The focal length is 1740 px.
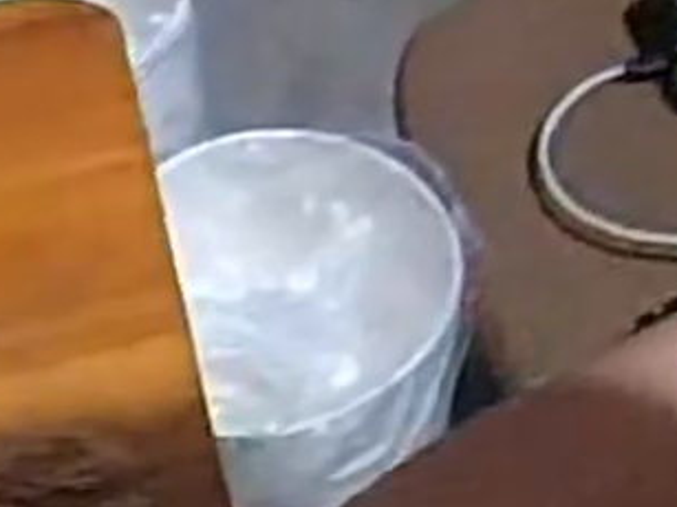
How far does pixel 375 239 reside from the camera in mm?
816

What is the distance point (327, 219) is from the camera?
32.63 inches

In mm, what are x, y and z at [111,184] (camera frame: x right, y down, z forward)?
(-64, -20, 486)

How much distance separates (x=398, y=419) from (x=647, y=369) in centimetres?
39.6

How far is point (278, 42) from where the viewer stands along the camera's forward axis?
5.014 feet

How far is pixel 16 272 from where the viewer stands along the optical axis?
0.474 meters

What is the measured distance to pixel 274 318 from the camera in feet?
2.600

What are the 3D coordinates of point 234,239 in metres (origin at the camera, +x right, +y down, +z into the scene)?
(-0.049, -0.007, 0.819)

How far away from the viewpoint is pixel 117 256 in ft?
1.549

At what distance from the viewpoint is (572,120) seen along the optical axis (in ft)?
2.884

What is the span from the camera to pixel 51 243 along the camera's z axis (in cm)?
48.0

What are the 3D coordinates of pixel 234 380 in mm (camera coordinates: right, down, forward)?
(-45, 55, 760)

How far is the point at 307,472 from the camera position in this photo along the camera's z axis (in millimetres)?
779
